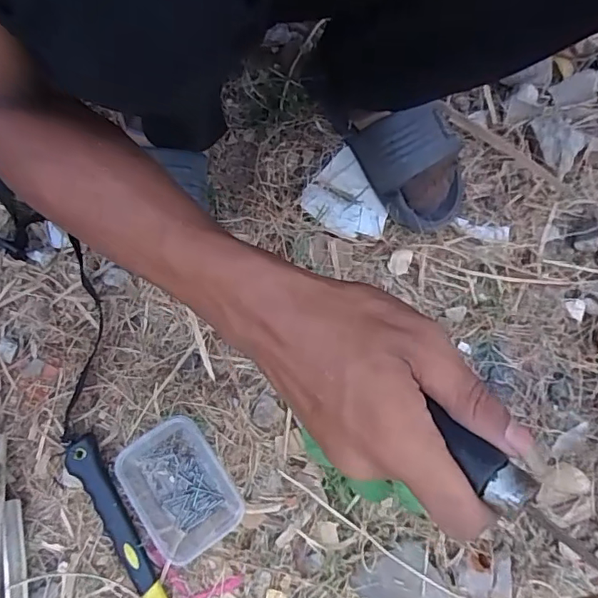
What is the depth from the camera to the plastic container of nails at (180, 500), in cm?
47.6
